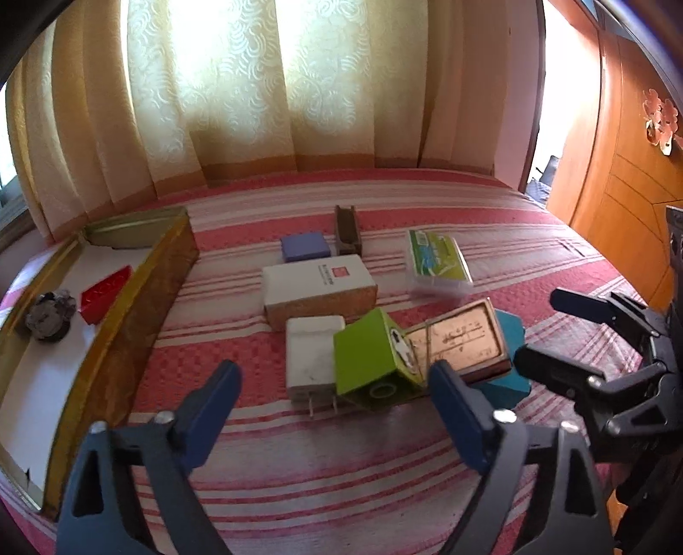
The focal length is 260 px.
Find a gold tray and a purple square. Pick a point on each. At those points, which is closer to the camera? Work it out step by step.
Gold tray: pixel (171, 256), depth ~ 18.9 cm
Purple square: pixel (304, 247), depth ~ 22.3 cm
Compare the depths: 18.9 < 22.3
Closer: gold tray
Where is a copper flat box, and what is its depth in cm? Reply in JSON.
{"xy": [461, 337], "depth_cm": 12.4}
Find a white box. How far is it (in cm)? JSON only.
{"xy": [316, 282], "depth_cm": 18.0}
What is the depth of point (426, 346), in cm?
13.3
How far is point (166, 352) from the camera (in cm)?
15.9
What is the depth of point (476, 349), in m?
0.114
